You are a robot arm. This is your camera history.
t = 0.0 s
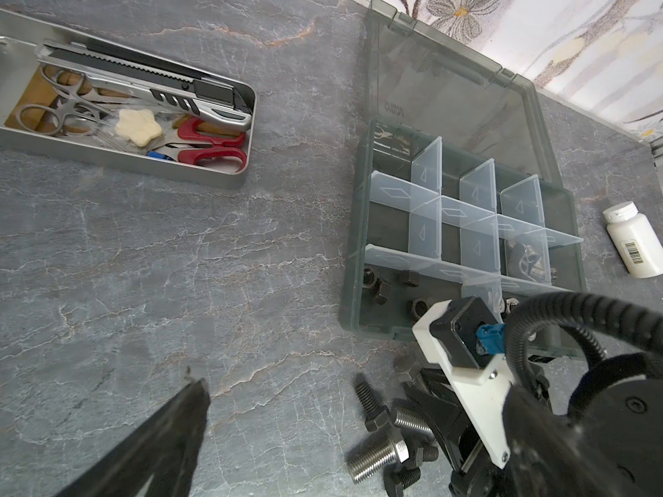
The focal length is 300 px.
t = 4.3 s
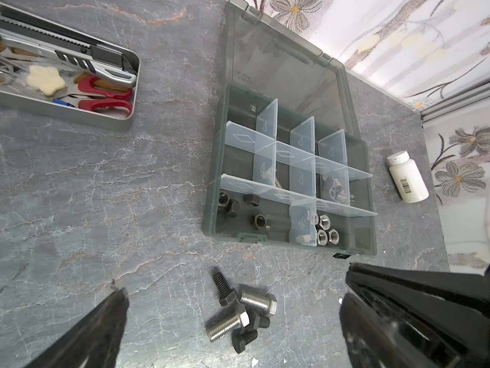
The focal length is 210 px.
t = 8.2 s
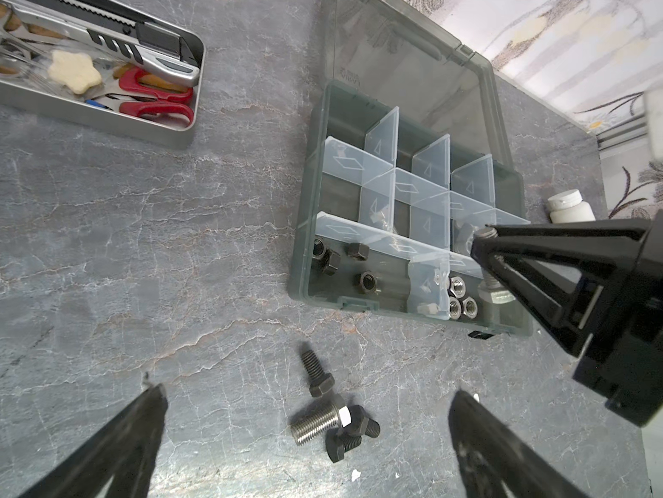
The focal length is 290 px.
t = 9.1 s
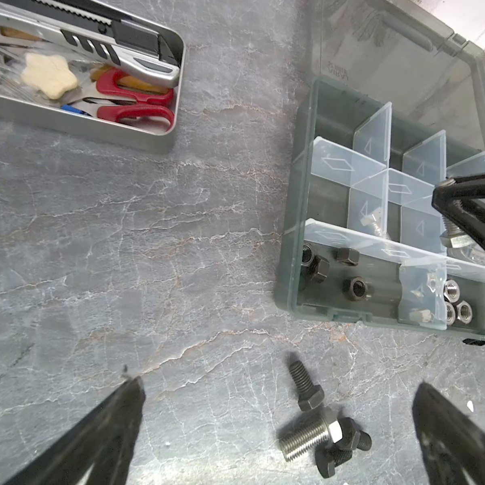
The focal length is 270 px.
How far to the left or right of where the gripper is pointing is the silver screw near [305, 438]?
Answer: right 2.4 centimeters
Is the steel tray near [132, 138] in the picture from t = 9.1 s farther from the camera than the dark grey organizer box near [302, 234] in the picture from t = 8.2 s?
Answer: no
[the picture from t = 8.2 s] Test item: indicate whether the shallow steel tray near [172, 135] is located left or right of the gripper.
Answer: left
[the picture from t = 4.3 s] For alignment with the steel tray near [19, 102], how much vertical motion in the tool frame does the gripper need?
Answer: up 5.7 centimeters
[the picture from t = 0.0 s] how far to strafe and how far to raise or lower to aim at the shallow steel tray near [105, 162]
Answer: left 18.8 centimeters and up 2.9 centimeters
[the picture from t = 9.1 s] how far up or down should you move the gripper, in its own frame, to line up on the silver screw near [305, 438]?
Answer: down 14.3 centimeters
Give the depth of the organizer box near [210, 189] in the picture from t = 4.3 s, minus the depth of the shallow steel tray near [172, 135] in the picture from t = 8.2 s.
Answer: 4.4 centimeters
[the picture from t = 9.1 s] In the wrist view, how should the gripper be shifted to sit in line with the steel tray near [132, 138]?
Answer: left 10.4 centimeters and up 6.1 centimeters
